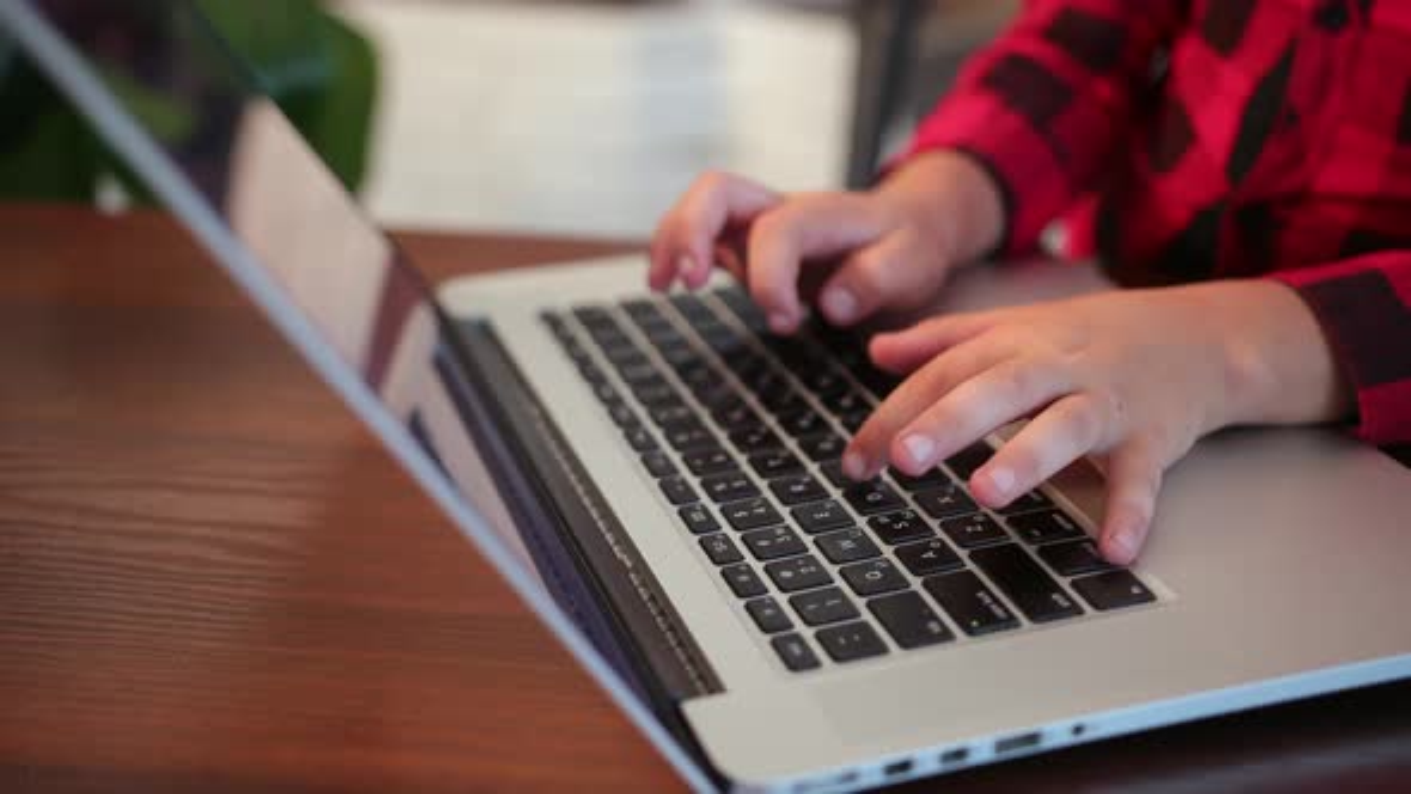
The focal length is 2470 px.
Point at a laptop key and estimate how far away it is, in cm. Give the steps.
Location: (1024, 582)
Edge pixels: (981, 548), (1074, 615)
Apparent span = sqrt((1074 - 981)^2 + (615 - 548)^2) = 115 px
Actual span: about 3.5 cm
Depth = focal length * actual span / apparent span = 2470 * 3.5 / 115 = 75.2 cm
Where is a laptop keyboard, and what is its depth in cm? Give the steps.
Location: (797, 493)
Edge pixels: (544, 316), (1074, 618)
Apparent span = sqrt((1074 - 544)^2 + (618 - 316)^2) = 610 px
Actual span: about 20.0 cm
Depth = focal length * actual span / apparent span = 2470 * 20.0 / 610 = 81.0 cm
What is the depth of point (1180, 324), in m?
0.860
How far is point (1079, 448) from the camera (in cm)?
80.1
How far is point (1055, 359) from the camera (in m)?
0.822
